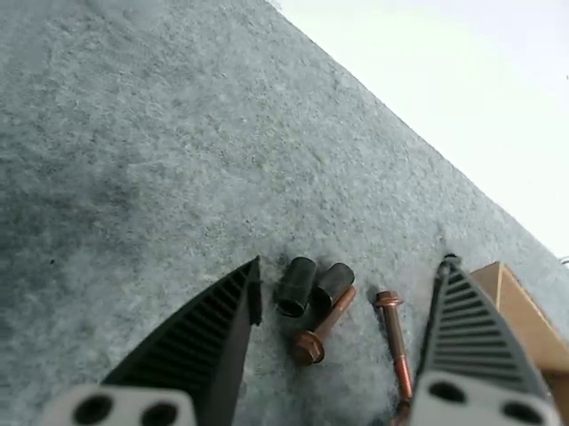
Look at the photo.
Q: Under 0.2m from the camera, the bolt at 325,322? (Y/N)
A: N
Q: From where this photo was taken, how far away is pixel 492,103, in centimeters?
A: Looking through the camera, pixel 492,103 is about 45.3cm away.
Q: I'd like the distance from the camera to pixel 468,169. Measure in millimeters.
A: Pixel 468,169 appears at a camera distance of 529mm.
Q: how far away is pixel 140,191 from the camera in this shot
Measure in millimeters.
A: Pixel 140,191 lies at roughly 207mm from the camera.
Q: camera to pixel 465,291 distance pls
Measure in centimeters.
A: From where the picture was taken, pixel 465,291 is about 10.5cm away.
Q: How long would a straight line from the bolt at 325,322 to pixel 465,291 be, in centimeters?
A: The distance separating the bolt at 325,322 and pixel 465,291 is roughly 14.0cm.
